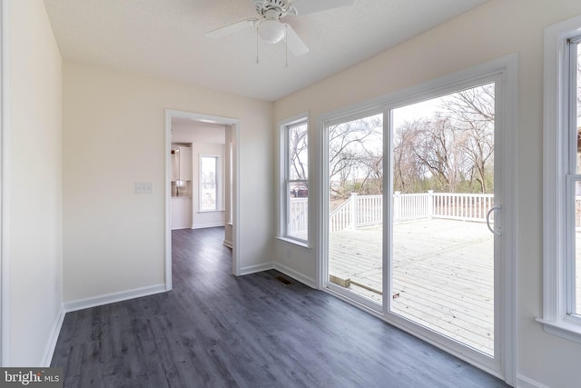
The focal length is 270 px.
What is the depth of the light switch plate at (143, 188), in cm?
325.8
